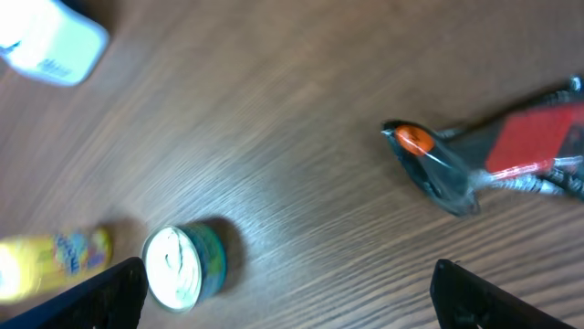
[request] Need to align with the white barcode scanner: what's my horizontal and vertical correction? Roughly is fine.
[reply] left: 26 centimeters, up: 6 centimeters
